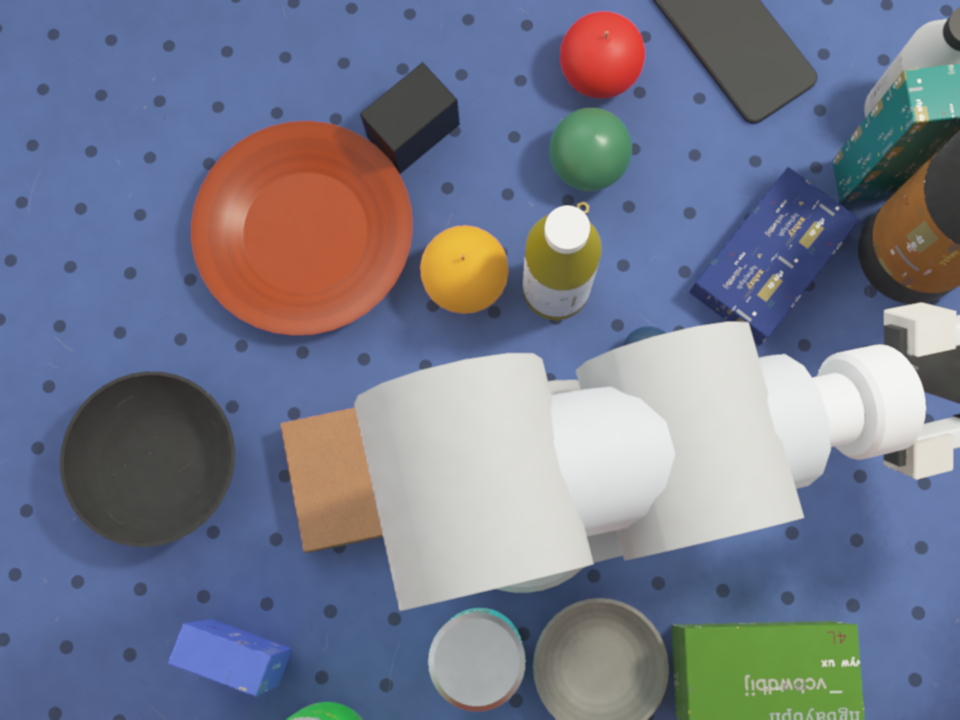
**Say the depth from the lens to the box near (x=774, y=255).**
37.2 inches

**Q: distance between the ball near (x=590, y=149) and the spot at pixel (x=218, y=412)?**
14.1 inches

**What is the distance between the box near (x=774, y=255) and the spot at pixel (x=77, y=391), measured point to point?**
22.6 inches

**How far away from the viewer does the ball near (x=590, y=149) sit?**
36.6 inches

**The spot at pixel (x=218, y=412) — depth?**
36.6 inches

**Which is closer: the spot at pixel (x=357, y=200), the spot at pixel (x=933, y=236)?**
the spot at pixel (x=933, y=236)

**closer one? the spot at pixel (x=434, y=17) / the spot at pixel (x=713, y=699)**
the spot at pixel (x=713, y=699)

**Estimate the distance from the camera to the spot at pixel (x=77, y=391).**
38.1 inches

